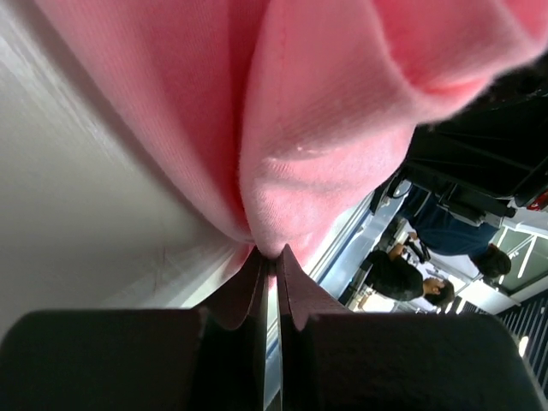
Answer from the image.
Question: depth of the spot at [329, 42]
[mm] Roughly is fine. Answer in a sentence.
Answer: The spot at [329, 42] lies at roughly 68 millimetres from the camera.

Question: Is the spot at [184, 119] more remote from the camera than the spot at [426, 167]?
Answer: nope

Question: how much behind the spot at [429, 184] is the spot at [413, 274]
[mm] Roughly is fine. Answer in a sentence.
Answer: Seen from the camera, the spot at [413, 274] lies further off than the spot at [429, 184] by about 2508 millimetres.

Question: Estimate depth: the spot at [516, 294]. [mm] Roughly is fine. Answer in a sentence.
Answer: The spot at [516, 294] appears at a camera distance of 4824 millimetres.

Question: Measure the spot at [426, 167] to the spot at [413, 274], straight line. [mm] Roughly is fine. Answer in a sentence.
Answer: The segment joining the spot at [426, 167] and the spot at [413, 274] has a length of 3072 millimetres.

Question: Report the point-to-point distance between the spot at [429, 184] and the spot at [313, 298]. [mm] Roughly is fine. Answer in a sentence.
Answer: The Euclidean distance from the spot at [429, 184] to the spot at [313, 298] measures 439 millimetres.

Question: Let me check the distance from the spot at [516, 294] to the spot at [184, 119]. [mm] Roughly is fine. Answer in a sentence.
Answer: The spot at [516, 294] and the spot at [184, 119] sit about 6036 millimetres from each other.

